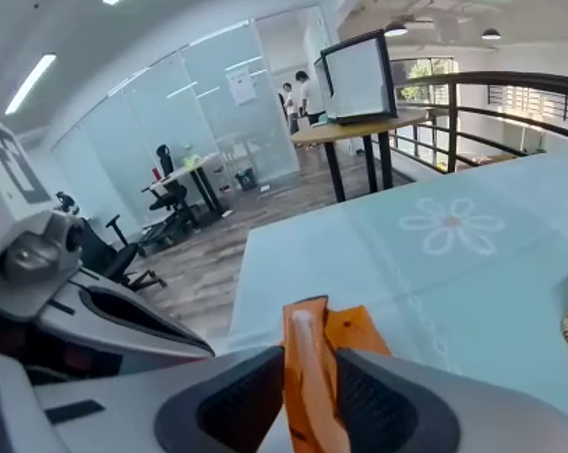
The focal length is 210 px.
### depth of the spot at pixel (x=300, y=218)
16.4 inches

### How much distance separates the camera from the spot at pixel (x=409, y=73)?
163.7 inches

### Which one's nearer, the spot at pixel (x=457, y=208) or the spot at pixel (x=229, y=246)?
the spot at pixel (x=457, y=208)

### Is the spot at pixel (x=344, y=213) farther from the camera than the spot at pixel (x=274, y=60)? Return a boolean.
false

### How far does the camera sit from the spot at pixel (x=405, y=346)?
6.0 inches

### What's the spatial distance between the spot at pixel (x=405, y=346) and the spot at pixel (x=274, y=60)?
179.1 inches

